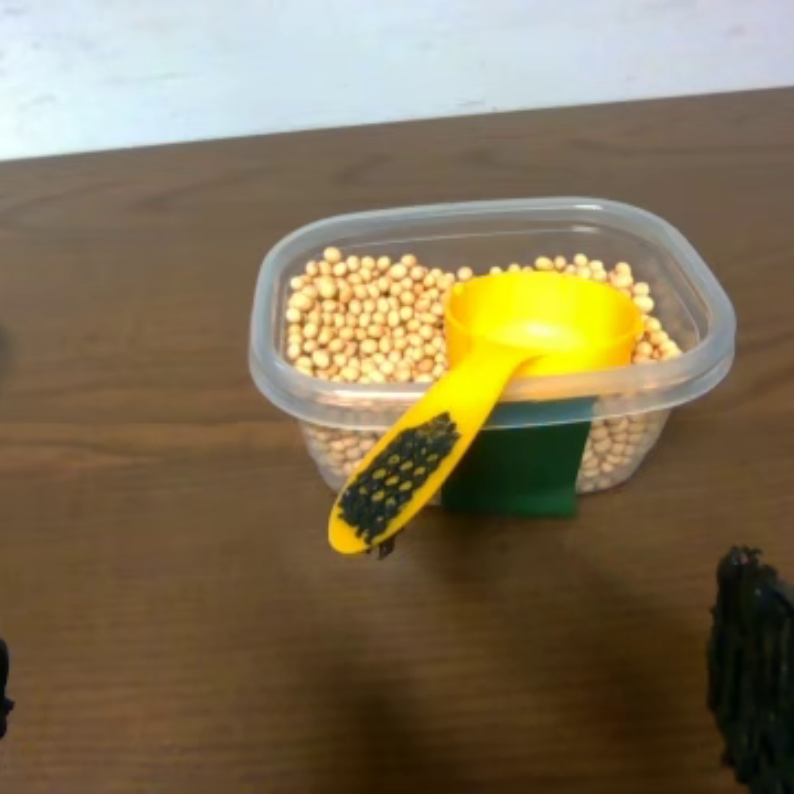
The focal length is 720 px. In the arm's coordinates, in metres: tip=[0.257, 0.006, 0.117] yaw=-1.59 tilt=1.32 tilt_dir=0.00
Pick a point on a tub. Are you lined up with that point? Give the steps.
Tub: pixel (373, 327)
Going straight down, the gripper lands: below the image
Error right in the image ≈ 0.008 m
Error up in the image ≈ 0.177 m
Image right, in the arm's axes = (cos(yaw), sin(yaw)) = (cos(-1.59), sin(-1.59)) = (-0.019, -1.000)
Image up, in the arm's axes = (-sin(yaw), cos(yaw)) = (1.000, -0.019)
Move = error right × image right + error up × image up = 0.008 × (-0.019, -1.000) + 0.177 × (1.000, -0.019) = (0.177, -0.011) m
New position = tip + move = (0.257, 0.006) + (0.177, -0.011) = (0.434, -0.005) m
Distance to move = √(0.177² + (-0.011)²) = 0.177 m
Lined up (within 0.02 m)? 0.177 ≥ 0.02, so no
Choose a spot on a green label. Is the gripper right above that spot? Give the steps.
Green label: pixel (510, 468)
Going straight down, the gripper lands: below the image
Error right in the image ≈ 0.051 m
Error up in the image ≈ 0.123 m
Image right, in the arm's axes = (cos(yaw), sin(yaw)) = (cos(-1.59), sin(-1.59)) = (-0.019, -1.000)
Image up, in the arm's axes = (-sin(yaw), cos(yaw)) = (1.000, -0.019)
Move = error right × image right + error up × image up = 0.051 × (-0.019, -1.000) + 0.123 × (1.000, -0.019) = (0.122, -0.053) m
New position = tip + move = (0.257, 0.006) + (0.122, -0.053) = (0.379, -0.047) m
Distance to move = √(0.122² + (-0.053)²) = 0.133 m
Lined up (within 0.02 m)? 0.133 ≥ 0.02, so no
